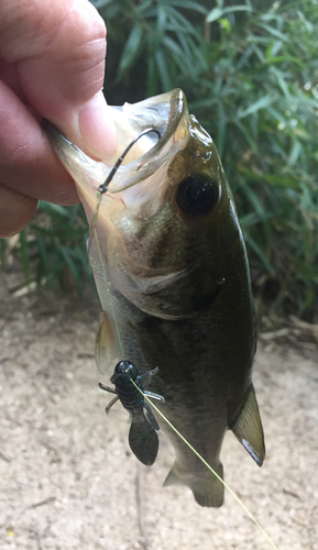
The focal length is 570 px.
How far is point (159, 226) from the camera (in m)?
0.21
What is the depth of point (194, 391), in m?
0.23
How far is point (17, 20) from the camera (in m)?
0.20
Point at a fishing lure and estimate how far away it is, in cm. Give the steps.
Position in the image: (136, 408)
Edges: (123, 361), (151, 464)
Size in pixels = sqrt((151 - 123)^2 + (464 - 361)^2) = 107 px
True size: about 3.6 cm
Depth = focal length * true size / size in pixels = 570 * 3.6 / 107 = 19.2 cm
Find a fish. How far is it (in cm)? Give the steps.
Position in the image: (175, 281)
Edges: (132, 106), (221, 502)
Size in pixels = sqrt((221 - 132)^2 + (502 - 106)^2) = 406 px
True size: about 15.2 cm
Depth = focal length * true size / size in pixels = 570 * 15.2 / 406 = 21.3 cm
